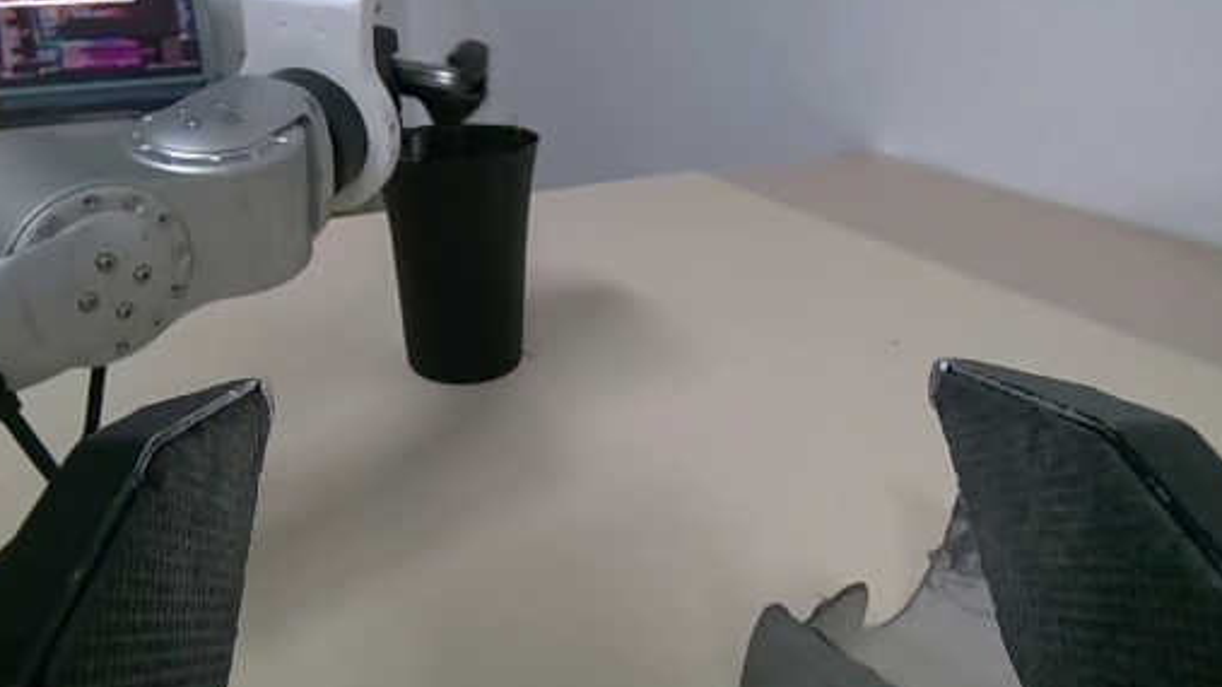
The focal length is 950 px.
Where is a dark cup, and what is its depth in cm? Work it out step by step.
Pixel: (478, 295)
Opposite edges: (394, 248), (524, 258)
Size in the image = sqrt((524 - 394)**2 + (258 - 248)**2) = 130 px
True size ~ 6.1 cm
Depth = focal length * true size / size in the image = 950 * 6.1 / 130 = 44.6 cm
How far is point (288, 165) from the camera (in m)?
0.279
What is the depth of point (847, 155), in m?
0.859
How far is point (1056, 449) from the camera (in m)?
0.079
